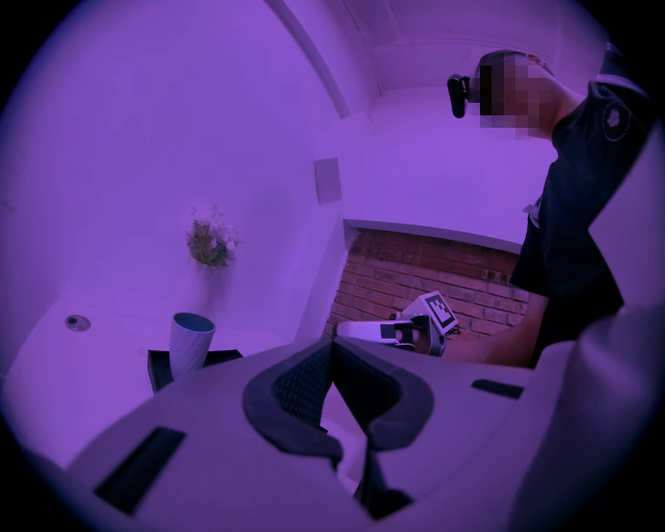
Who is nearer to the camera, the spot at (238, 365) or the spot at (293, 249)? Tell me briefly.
The spot at (238, 365) is the nearer one.
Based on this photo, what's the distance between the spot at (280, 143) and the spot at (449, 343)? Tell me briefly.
About 109.5 centimetres.
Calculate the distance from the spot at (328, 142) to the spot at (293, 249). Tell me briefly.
Estimated: 65.0 centimetres.
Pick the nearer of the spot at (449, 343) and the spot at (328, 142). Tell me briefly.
the spot at (449, 343)
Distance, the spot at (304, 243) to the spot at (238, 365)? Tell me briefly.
About 72.5 centimetres.
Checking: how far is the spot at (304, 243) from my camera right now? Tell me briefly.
About 76.6 centimetres from the camera.
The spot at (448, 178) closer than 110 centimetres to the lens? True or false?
true
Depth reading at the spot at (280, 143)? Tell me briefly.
That's 53.2 centimetres.
